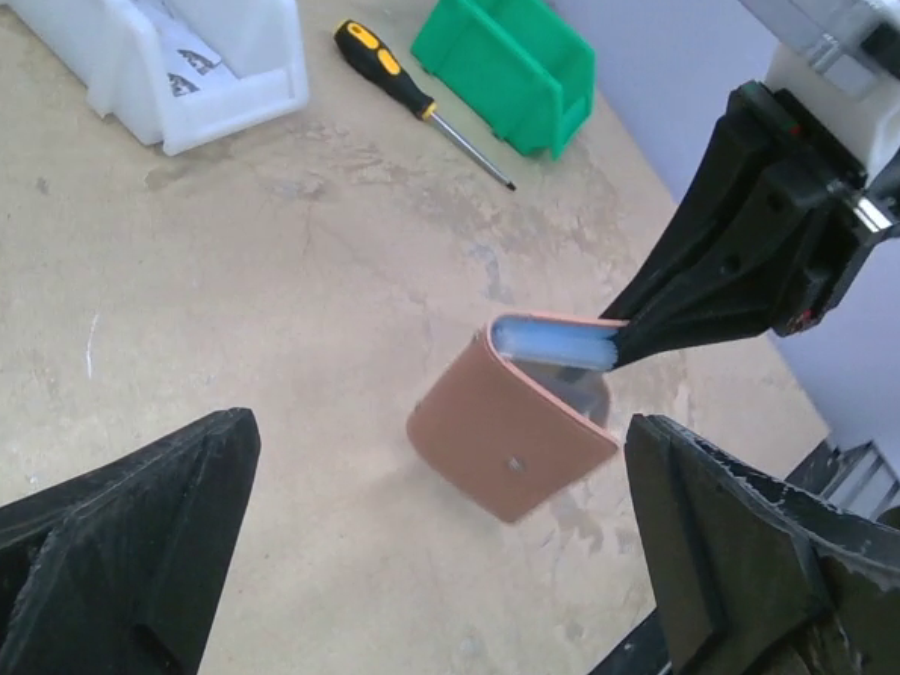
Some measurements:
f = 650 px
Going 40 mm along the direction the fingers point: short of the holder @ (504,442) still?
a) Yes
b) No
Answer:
a
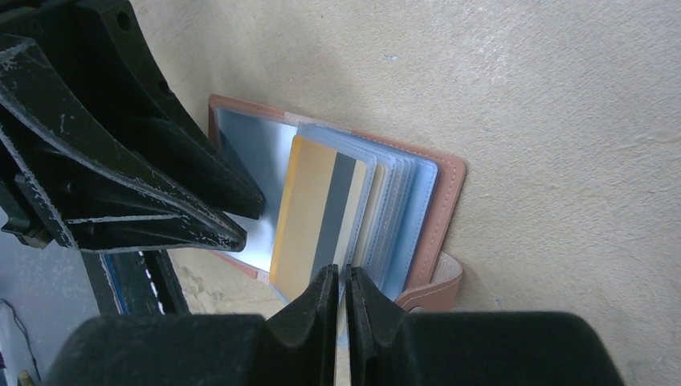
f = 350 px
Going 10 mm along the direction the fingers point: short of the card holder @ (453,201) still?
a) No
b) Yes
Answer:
b
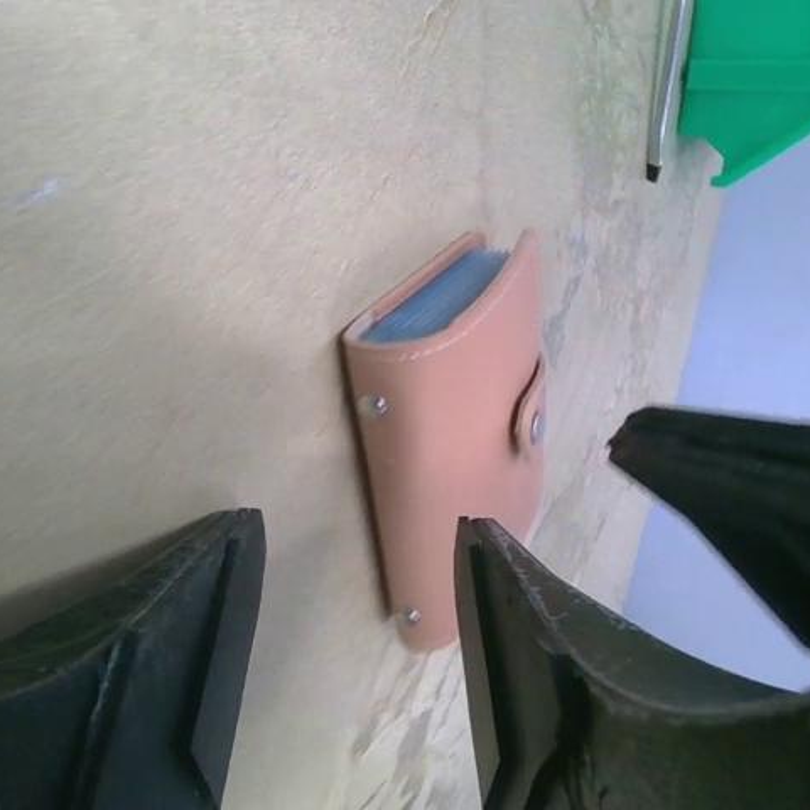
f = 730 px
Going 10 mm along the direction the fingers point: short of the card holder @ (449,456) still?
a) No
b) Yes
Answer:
b
